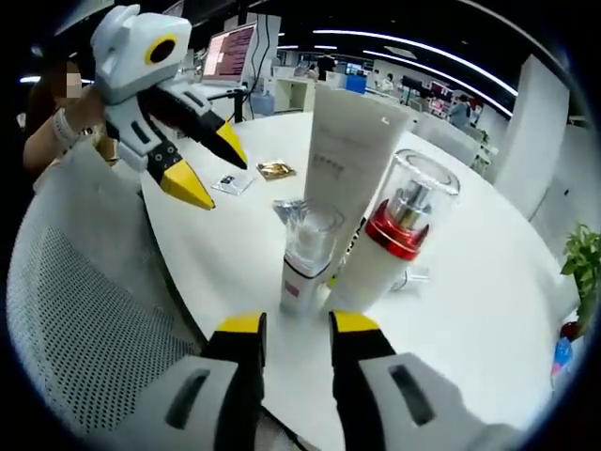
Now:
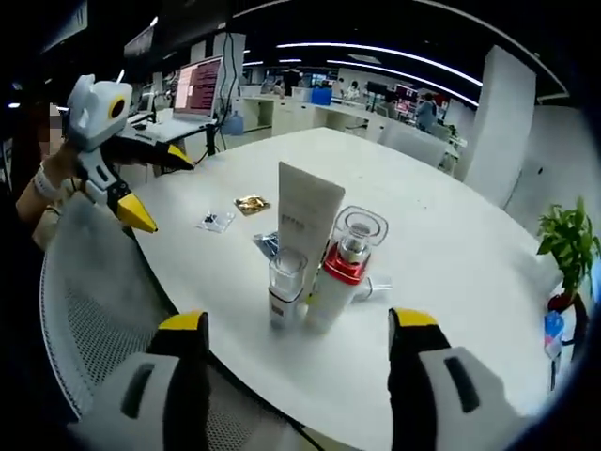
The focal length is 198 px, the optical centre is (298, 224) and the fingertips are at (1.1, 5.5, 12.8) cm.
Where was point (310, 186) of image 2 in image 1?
[360, 112]
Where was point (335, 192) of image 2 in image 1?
[395, 118]
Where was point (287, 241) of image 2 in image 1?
[318, 191]
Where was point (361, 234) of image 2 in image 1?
[426, 183]
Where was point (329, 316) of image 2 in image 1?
[356, 304]
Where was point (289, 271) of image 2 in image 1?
[318, 228]
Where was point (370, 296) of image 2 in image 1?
[403, 287]
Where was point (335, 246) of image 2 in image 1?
[384, 205]
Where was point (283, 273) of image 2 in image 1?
[310, 230]
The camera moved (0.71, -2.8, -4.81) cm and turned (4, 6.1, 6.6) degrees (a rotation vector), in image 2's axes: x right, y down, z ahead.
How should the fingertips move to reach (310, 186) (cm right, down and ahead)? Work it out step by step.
In image 1: (360, 112)
Lens distortion: too large to triangulate
Estimated depth ~ 14.4 cm
Right of the camera = (x - centre x) * depth / focal length = (310 - 298) * 14.4 / 198 = 0.9 cm
Down from the camera = (y - centre y) * depth / focal length = (186 - 224) * 14.4 / 198 = -2.8 cm
Offset = (right, down, depth) - fingertips = (0.9, -2.8, 14.4) - (1.1, 5.5, 12.8) = (-0.2, -8.3, 1.6) cm
Is that point where the fingertips would close? no
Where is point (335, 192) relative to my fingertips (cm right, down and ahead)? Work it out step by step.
In image 1: (395, 118)
Lens distortion: too large to triangulate
Estimated depth ~ 13.4 cm
Right of the camera ~ 2.6 cm
Down from the camera ~ -2.3 cm
Offset = (right, down, depth) - fingertips = (2.6, -2.3, 13.4) - (1.1, 5.5, 12.8) = (1.5, -7.8, 0.6) cm
Is that point where the fingertips would close? no
